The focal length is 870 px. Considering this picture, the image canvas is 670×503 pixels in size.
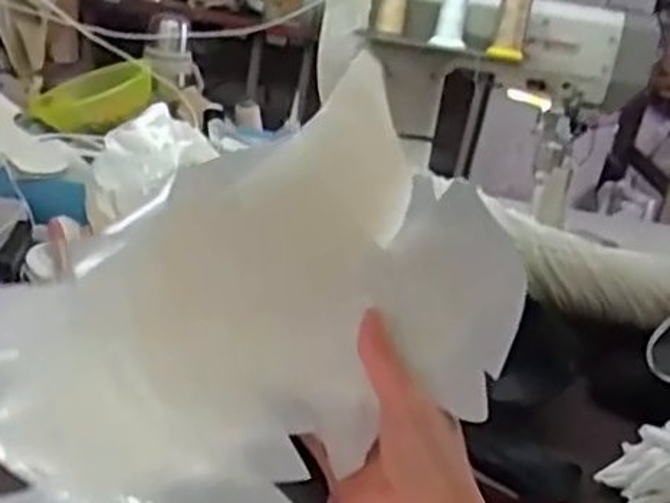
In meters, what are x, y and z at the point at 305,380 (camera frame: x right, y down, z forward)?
(-0.015, 0.066, 0.442)

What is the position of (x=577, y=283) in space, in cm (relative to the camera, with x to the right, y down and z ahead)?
(37.1, 5.0, 134.7)

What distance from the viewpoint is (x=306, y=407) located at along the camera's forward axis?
43.4cm

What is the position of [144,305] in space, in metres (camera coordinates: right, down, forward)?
(-0.105, 0.030, 0.475)

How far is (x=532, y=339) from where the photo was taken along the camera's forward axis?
1197 millimetres

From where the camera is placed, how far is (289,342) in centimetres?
45.2

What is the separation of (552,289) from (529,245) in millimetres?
77

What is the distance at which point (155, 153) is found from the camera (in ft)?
4.245

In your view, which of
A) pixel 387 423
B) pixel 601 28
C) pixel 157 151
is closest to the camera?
pixel 387 423

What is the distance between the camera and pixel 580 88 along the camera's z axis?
1578mm

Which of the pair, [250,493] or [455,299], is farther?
[455,299]

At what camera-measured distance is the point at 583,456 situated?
3.856ft

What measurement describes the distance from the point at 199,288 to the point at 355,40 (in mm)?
1126

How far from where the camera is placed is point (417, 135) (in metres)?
1.631

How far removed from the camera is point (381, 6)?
4.943ft

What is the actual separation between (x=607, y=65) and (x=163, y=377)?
4.237 feet

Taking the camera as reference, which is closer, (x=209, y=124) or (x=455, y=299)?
(x=455, y=299)

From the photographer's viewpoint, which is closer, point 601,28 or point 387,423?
point 387,423

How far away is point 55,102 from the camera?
1.711m

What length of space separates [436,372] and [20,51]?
1364mm

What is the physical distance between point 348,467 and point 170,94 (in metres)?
1.361

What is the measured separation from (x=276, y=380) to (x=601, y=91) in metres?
1.298

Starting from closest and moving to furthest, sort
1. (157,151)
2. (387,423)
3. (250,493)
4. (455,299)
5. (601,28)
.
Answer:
(250,493), (387,423), (455,299), (157,151), (601,28)
